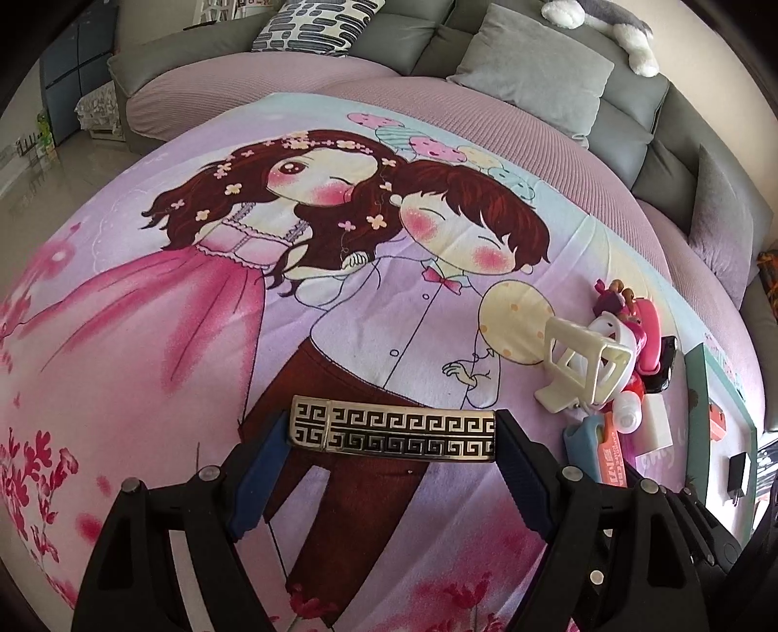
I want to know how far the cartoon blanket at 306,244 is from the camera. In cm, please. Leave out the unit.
16.8

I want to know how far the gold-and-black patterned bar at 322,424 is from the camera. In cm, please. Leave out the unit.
10.3

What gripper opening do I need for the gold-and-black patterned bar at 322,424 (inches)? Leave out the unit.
0.7

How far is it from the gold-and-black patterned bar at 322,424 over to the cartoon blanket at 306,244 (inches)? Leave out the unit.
4.3

